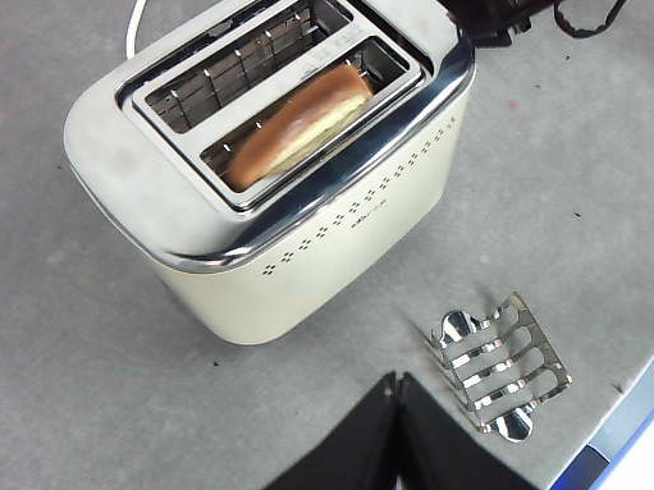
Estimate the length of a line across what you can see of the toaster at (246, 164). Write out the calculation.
True size ~ 24.6 cm
Endpoints: (138, 249), (444, 9)
Apparent size = sqrt((444 - 138)**2 + (249 - 9)**2) = 389 px
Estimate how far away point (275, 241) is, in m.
0.32
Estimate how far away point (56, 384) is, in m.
0.46
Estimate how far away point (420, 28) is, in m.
0.38
